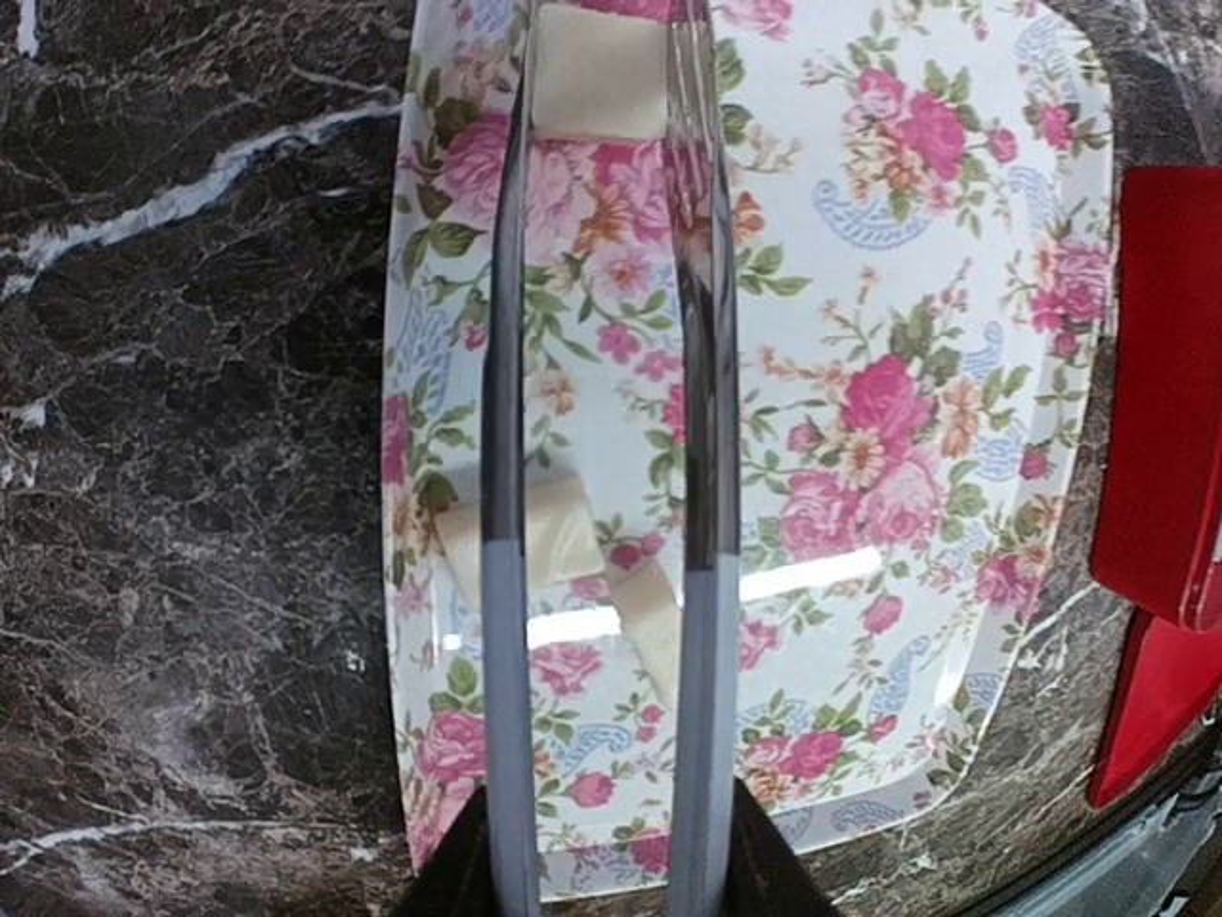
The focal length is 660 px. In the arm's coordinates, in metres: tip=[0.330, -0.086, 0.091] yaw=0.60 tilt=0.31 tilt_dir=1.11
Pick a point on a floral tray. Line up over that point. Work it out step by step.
Floral tray: pixel (923, 144)
Spot straight below the gripper: (528, 604)
Error right in the image ≈ 0.113 m
Error up in the image ≈ 0.119 m
Image right, in the arm's axes = (cos(yaw), sin(yaw)) = (cos(0.60), sin(0.60)) = (0.825, 0.565)
Image up, in the arm's axes = (-sin(yaw), cos(yaw)) = (-0.565, 0.825)
Move = error right × image right + error up × image up = 0.113 × (0.825, 0.565) + 0.119 × (-0.565, 0.825) = (0.026, 0.162) m
Target = tip + move = (0.330, -0.086) + (0.026, 0.162) = (0.356, 0.076) m
Distance to move = √(0.026² + 0.162²) = 0.164 m
Lined up to begin with (within 0.02 m)? 0.164 ≥ 0.02, so no
